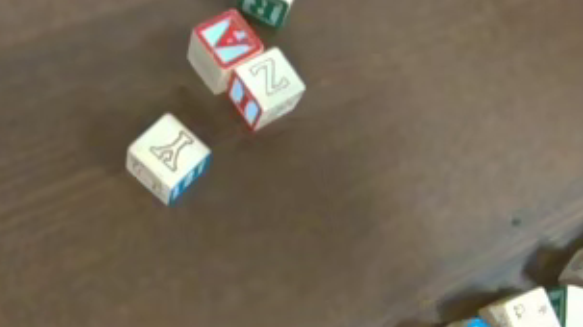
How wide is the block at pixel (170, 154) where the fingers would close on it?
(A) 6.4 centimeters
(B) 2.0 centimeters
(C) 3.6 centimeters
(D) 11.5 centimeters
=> (C) 3.6 centimeters
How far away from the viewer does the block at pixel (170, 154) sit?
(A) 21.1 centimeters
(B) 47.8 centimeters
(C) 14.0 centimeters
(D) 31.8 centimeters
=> (D) 31.8 centimeters
